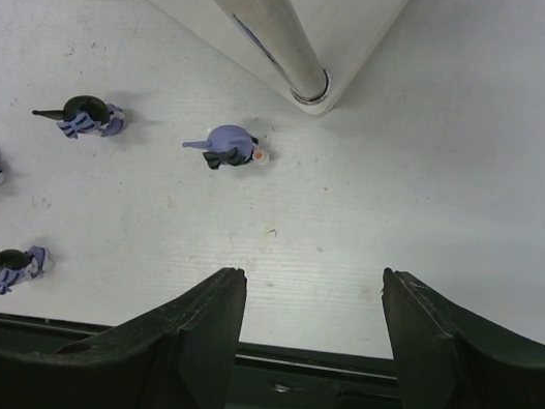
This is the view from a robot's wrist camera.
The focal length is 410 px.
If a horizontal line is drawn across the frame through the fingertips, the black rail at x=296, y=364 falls below it.
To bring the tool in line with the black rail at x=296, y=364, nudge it left.
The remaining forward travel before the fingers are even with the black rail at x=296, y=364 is 0.045 m.
